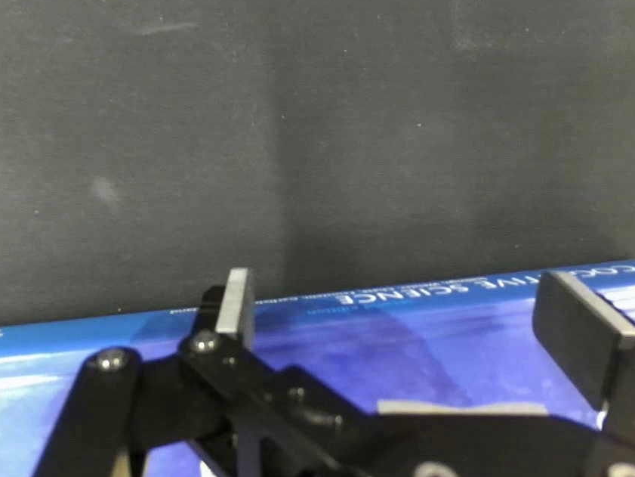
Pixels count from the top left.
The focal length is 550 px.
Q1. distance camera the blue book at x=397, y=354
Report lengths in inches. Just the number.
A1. 6.9

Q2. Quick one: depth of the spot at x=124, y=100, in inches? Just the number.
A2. 7.5

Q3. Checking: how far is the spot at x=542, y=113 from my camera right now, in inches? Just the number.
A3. 8.6

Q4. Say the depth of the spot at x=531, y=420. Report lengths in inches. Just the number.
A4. 3.9

